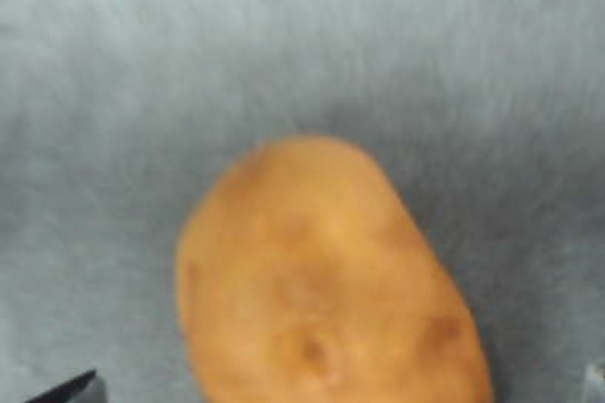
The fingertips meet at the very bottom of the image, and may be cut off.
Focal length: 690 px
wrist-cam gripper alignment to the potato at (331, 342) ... 0.005 m to the left; 0.009 m up.
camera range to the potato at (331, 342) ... 0.133 m.
